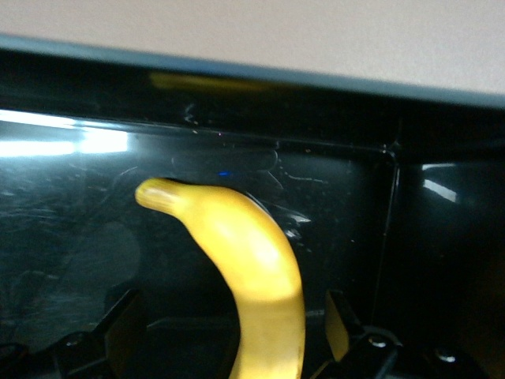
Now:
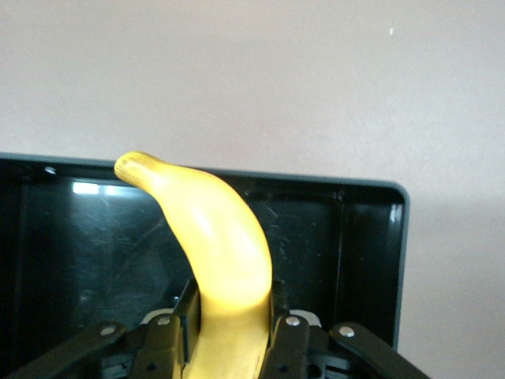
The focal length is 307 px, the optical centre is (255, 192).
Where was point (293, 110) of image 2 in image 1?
[325, 5]
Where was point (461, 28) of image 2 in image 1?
out of view
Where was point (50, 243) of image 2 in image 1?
out of view
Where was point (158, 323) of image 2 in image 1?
on the gripper
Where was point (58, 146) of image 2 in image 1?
out of view
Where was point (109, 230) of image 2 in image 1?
[20, 196]
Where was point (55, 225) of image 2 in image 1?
out of view
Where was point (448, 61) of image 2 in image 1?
out of view
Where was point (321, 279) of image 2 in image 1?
[355, 276]
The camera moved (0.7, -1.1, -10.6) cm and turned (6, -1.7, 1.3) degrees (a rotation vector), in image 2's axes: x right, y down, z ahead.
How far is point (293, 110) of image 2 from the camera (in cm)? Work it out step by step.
Same point in image 1: (325, 5)
Lens distortion: small
Corrected for the turn = (325, 5) rotated by (-6, 1.7, -1.3) degrees = (327, 44)
Shift in y = 44 - 110 = -66 px
Pixels from centre = 44 - 192 = -148 px
Depth = (focal length * move down - pixels from centre * move ahead) / shift = (307 * (-1.1) - (-148) * (-10.6)) / (-66) = (-337.7 - 1568.8) / (-66) = -1906.5 / (-66) = 28.9 cm
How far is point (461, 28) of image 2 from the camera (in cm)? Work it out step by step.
Same point in image 1: out of view, so can't triangulate
Depth by eye: about 29.6 cm
